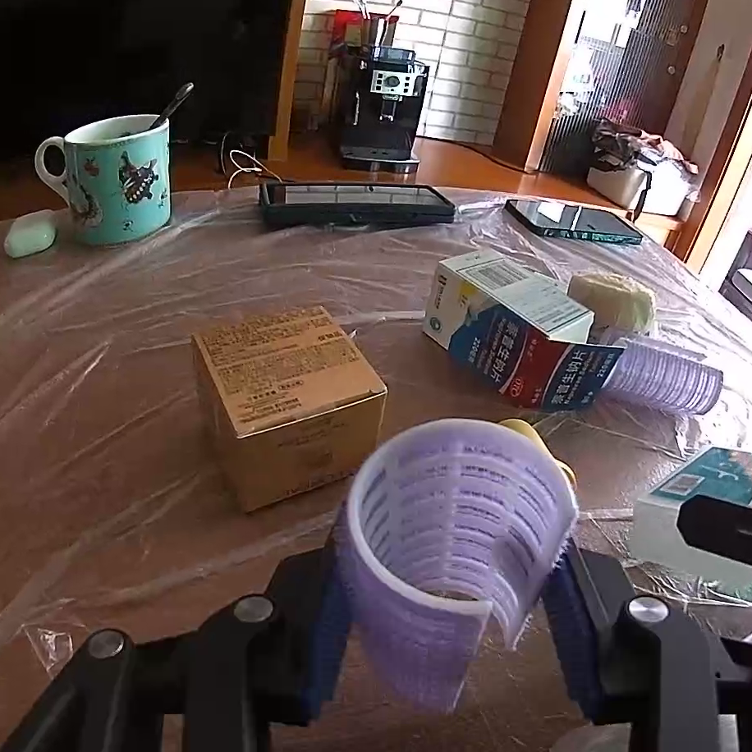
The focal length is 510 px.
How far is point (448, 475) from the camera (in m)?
0.10
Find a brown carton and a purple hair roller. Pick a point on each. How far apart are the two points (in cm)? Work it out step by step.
Brown carton: at (290, 396), depth: about 16.5 cm
Purple hair roller: at (463, 511), depth: about 10.2 cm
Gap in the image plane: about 6.1 cm
Depth gap = 16.5 - 10.2 = 6.3 cm
Distance = sqrt(gap in the image plane^2 + depth gap^2) = sqrt(6.1^2 + 6.3^2) = 8.8 cm
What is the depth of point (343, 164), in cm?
129.3
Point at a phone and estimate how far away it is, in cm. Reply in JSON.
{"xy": [545, 217], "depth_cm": 46.1}
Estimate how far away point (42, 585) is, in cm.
12.8
